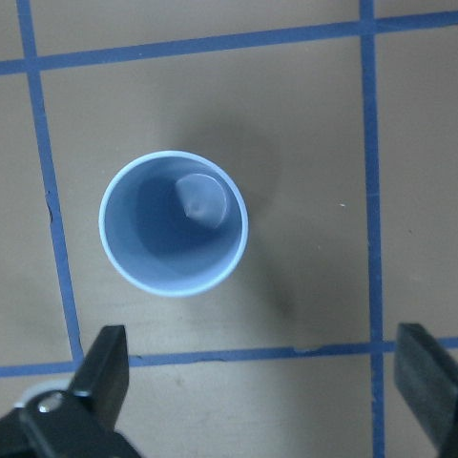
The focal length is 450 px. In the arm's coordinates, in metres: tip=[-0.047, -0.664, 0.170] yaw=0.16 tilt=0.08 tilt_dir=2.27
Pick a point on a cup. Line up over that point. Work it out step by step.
Cup: at (175, 215)
Where the gripper would land: (259, 245)
Gap right in the image ~ -0.063 m
Gap up in the image ~ 0.024 m
Image right, in the arm's axes = (cos(yaw), sin(yaw)) = (cos(0.16), sin(0.16)) = (0.987, 0.159)
Image up, in the arm's axes = (-sin(yaw), cos(yaw)) = (-0.159, 0.987)
Move = gap right * image right + gap up * image up = -0.063 * (0.987, 0.159) + 0.024 * (-0.159, 0.987) = (-0.066, 0.014) m
Target = tip + move = (-0.047, -0.664) + (-0.066, 0.014) = (-0.113, -0.650) m
Length of the move = sqrt((-0.066)**2 + 0.014**2) = 0.067 m
Lined up before the move (within 0.02 m)? 0.067 >= 0.02, so no
